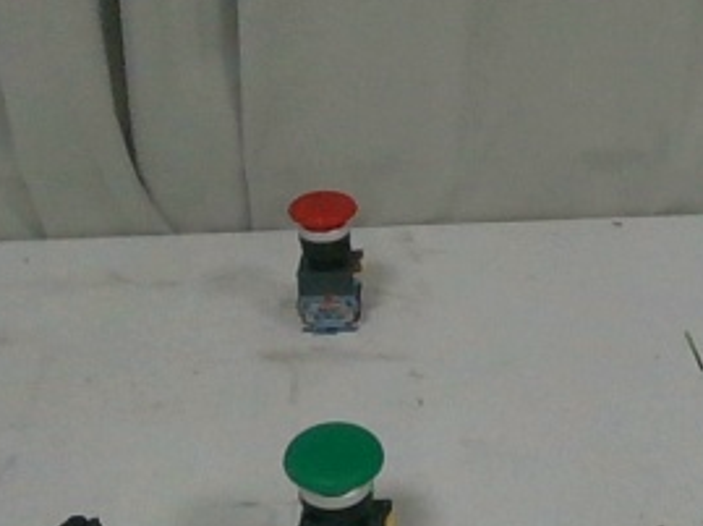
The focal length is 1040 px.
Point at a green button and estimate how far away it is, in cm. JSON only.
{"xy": [335, 459], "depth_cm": 39.2}
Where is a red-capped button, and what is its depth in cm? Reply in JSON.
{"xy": [317, 210], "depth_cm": 57.8}
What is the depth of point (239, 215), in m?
0.708
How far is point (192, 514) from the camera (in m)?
0.481
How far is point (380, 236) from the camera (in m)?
0.704
